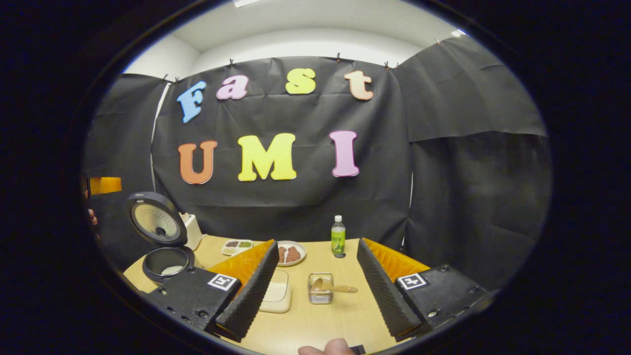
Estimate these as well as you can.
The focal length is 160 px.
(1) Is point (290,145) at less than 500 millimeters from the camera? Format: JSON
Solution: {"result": false}
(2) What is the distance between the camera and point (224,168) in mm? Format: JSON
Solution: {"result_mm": 856}
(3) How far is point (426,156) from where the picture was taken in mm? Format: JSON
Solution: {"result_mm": 798}
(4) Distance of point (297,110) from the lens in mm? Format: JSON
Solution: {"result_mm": 890}
